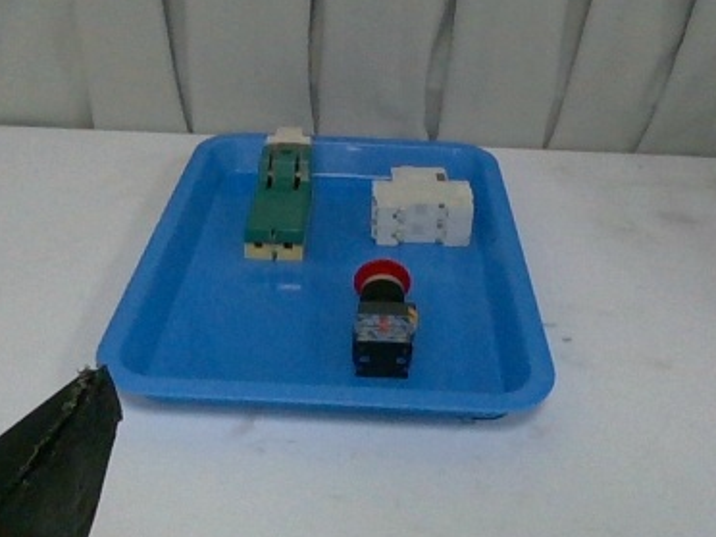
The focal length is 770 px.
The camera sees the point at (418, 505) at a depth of 411 mm.
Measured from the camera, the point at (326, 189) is 671 mm away.
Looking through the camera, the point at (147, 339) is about 488 mm away.
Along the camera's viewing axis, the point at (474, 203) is 642 mm out.
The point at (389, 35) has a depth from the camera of 671 mm.
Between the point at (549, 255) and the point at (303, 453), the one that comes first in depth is the point at (303, 453).
